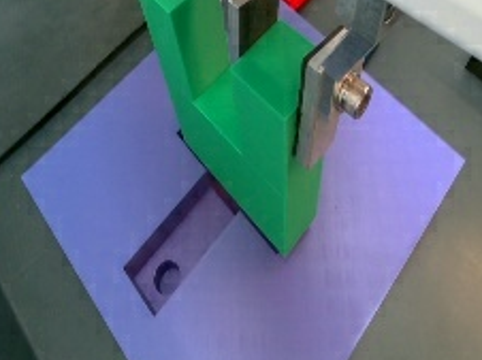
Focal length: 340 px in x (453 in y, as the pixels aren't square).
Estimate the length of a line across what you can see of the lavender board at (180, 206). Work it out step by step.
True size ≈ 24.0 cm
Edges: (64, 137), (370, 320)
Size in pixels = √((370 − 64)² + (320 − 137)²) = 357 px
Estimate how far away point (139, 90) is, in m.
0.268
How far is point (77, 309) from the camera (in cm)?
26.3
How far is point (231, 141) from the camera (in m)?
0.175
